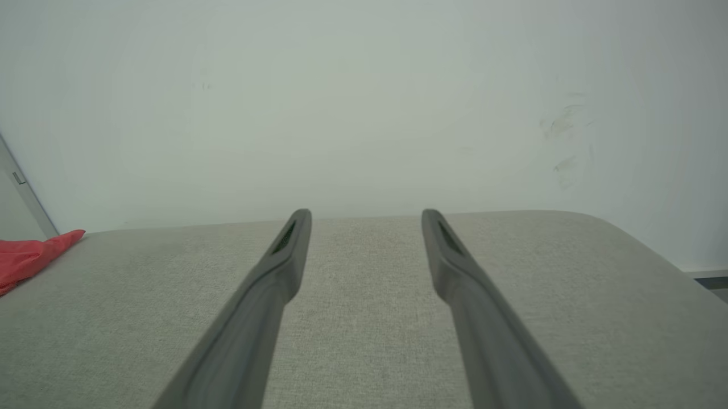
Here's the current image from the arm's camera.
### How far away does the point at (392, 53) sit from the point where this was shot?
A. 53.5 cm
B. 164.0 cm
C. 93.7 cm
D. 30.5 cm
A

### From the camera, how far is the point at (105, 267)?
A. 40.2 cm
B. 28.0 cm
A

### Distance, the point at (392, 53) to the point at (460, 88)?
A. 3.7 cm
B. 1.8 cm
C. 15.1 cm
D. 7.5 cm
C

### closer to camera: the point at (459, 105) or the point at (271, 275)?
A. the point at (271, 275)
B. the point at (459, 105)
A

